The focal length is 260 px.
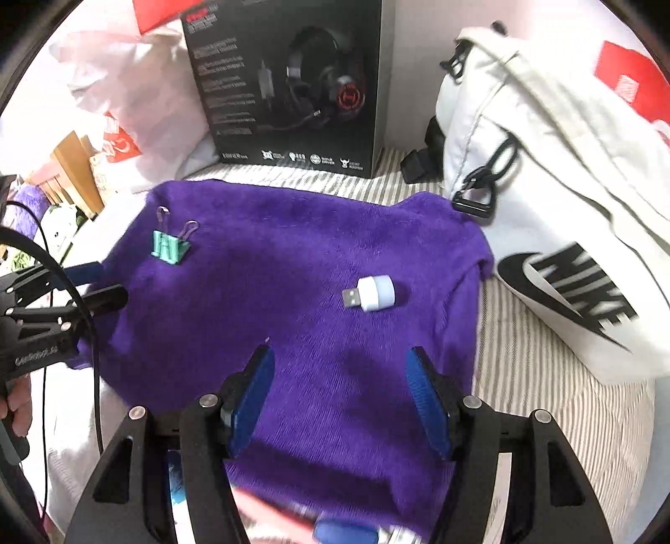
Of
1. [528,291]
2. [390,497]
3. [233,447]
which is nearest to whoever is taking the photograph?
[233,447]

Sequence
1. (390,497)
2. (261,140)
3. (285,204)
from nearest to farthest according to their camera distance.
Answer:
1. (390,497)
2. (285,204)
3. (261,140)

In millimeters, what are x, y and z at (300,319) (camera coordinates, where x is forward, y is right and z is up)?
(184, -30, -25)

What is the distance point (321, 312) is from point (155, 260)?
18.5 centimetres

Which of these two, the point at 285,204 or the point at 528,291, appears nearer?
the point at 528,291

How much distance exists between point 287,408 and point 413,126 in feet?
1.12

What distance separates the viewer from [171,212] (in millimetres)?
234

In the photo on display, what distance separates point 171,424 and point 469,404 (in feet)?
0.33

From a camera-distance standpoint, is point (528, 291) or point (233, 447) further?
point (528, 291)

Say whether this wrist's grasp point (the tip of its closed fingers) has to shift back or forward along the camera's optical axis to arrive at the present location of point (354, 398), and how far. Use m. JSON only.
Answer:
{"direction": "forward", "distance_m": 0.025}

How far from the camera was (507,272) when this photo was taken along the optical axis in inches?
6.81

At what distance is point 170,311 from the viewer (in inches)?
7.35

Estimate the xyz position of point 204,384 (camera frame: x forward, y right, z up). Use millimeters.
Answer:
(157, -98, -72)

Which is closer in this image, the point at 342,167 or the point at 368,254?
the point at 368,254

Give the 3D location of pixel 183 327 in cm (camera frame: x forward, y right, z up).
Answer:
(17.9, -12.8, -3.5)

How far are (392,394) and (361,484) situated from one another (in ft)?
0.21

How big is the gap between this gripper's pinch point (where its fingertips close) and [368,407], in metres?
0.05

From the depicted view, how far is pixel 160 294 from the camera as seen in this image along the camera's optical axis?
19.5 cm

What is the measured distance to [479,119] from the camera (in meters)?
0.13

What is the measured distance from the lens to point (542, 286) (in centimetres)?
14.8

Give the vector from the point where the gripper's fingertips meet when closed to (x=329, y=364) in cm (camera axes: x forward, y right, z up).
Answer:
(3.8, -0.9, -1.7)

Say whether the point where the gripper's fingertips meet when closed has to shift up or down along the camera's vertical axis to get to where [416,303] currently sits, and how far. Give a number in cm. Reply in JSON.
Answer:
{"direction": "up", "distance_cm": 2.2}

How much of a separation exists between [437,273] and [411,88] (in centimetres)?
23.3

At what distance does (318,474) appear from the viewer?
0.13m

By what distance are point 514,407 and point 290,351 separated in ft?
0.57

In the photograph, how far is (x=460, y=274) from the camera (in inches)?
6.71

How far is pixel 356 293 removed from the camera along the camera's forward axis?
178mm
